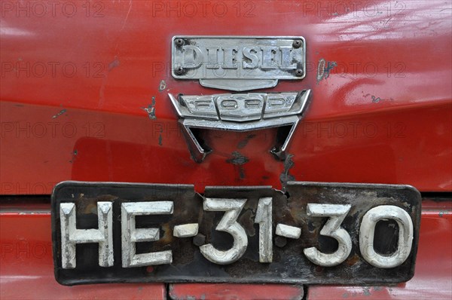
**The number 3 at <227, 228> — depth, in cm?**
91.8 centimeters

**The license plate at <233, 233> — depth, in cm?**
91.8 centimeters

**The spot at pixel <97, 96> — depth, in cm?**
93.0 centimeters

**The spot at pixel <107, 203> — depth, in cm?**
91.2 centimeters

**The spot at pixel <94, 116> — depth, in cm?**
93.5 centimeters

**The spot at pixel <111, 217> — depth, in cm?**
91.2 centimeters

